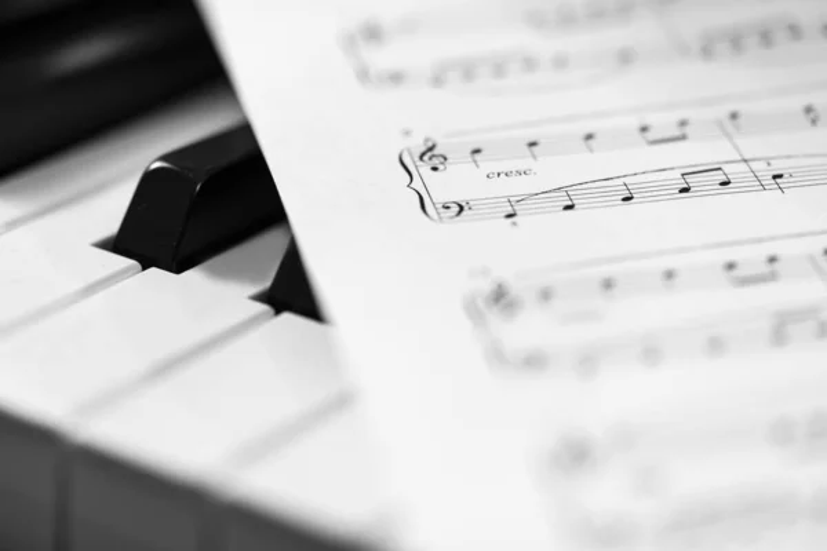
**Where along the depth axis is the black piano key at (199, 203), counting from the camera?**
Roughly 13.6 inches.

